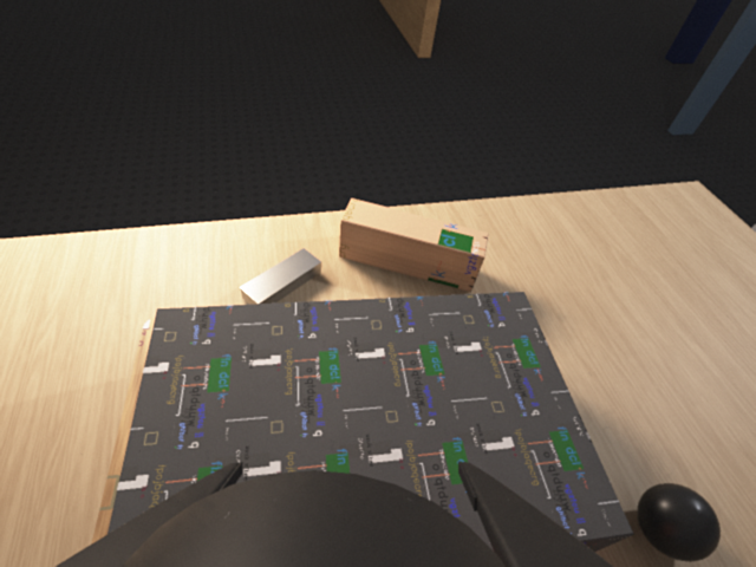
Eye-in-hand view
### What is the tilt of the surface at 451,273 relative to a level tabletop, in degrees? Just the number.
90

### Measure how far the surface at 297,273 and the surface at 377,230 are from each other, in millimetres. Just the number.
78

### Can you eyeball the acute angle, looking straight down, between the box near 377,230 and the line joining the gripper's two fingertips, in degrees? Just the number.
15

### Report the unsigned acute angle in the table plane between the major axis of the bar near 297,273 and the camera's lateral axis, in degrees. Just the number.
48

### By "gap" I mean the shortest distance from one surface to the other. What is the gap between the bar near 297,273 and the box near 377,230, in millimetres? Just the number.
26

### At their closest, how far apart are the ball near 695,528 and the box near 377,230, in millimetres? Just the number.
194

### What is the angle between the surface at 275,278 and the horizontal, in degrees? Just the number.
0

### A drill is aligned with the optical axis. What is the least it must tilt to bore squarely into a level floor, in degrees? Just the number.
41

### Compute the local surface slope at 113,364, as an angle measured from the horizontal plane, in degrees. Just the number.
0

